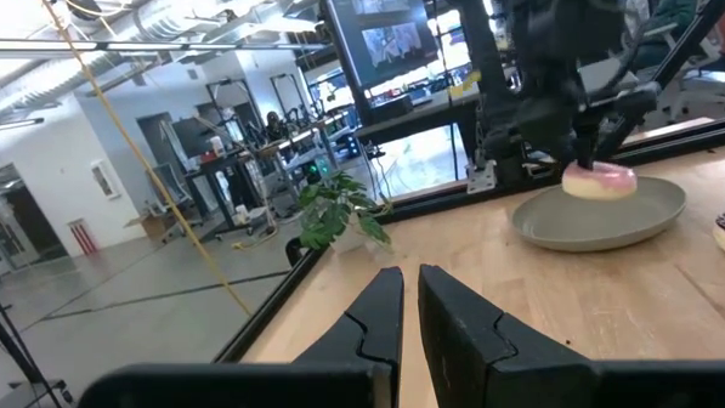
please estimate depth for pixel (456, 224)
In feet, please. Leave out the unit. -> 2.1
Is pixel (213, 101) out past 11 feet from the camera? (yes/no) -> Yes.
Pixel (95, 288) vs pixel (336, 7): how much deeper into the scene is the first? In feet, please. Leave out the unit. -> 9.9
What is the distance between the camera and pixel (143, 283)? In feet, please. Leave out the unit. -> 12.3
